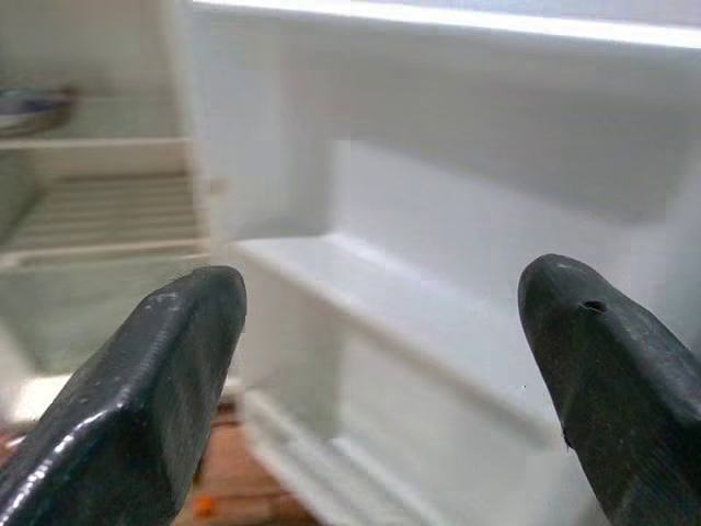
Find the distance between point <228, 216> and point <295, 249>. I need it in millimetres.
69
Estimate how far from the lens point <400, 185> is. I need it in millimetres.
354
How far from the camera would you say point <346, 487> is? I need it in millimetres.
505
Of point <105, 84> and point <209, 124>, which has the smaller depth?
point <209, 124>
